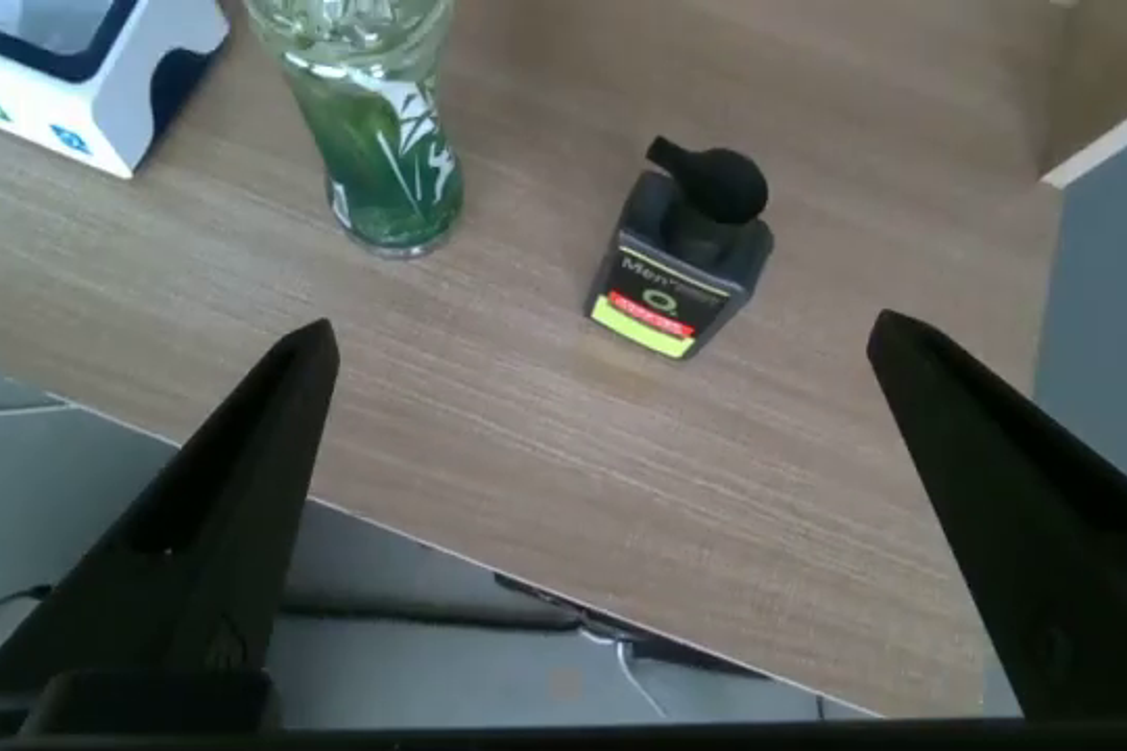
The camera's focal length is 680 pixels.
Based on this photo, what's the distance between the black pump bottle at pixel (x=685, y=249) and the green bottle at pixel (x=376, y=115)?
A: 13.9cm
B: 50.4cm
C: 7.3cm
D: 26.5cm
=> A: 13.9cm
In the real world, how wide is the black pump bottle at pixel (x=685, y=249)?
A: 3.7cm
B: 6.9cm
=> B: 6.9cm
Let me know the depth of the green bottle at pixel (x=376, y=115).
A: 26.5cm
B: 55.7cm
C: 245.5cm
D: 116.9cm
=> A: 26.5cm
